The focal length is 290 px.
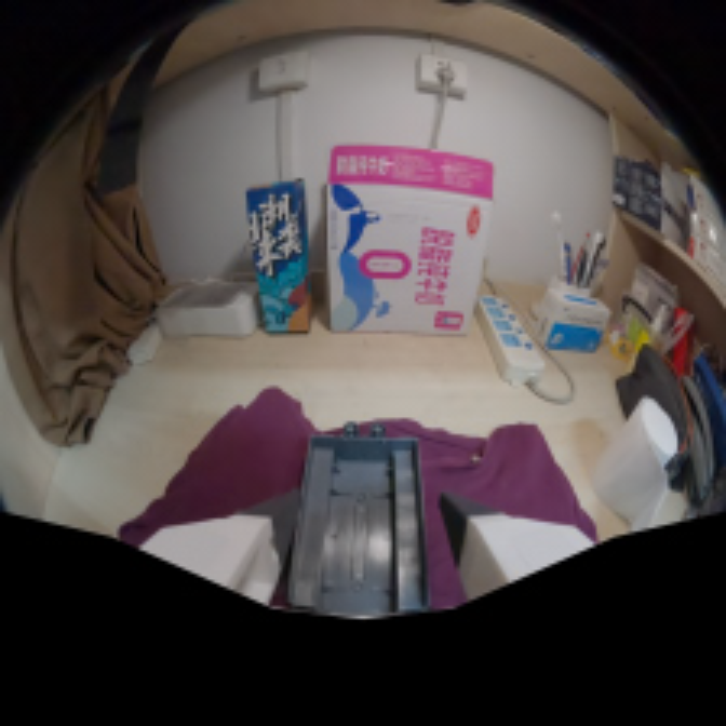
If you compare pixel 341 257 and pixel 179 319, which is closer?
pixel 341 257

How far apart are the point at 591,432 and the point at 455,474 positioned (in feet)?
0.732

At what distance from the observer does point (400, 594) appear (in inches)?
5.61

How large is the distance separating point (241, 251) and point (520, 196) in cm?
60.9

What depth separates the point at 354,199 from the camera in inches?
12.29

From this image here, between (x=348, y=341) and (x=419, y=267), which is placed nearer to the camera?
(x=419, y=267)

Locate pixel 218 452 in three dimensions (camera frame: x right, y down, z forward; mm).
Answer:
(-144, 87, 248)

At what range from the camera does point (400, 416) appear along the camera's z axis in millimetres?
317

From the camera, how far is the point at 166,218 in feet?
1.504

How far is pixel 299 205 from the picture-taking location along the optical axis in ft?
1.056

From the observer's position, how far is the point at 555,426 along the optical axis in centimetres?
29.6

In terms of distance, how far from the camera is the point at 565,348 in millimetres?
421

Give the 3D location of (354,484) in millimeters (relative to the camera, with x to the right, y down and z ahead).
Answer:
(-7, 106, 235)

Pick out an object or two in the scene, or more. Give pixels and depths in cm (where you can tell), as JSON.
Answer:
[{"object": "brown cloth", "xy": [72, 309]}, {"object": "blue carton", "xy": [280, 254], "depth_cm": 35.3}, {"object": "white tray", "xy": [209, 309], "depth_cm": 40.4}, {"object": "purple cloth", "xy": [228, 471], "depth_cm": 23.4}, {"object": "pale desk", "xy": [196, 380], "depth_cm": 35.4}, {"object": "white power strip", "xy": [510, 335], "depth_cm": 40.1}]

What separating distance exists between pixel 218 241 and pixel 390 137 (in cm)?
41.0

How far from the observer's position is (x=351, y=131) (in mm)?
382

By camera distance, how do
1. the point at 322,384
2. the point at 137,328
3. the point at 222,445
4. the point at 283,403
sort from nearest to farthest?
the point at 222,445, the point at 283,403, the point at 322,384, the point at 137,328

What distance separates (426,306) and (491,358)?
0.128 meters
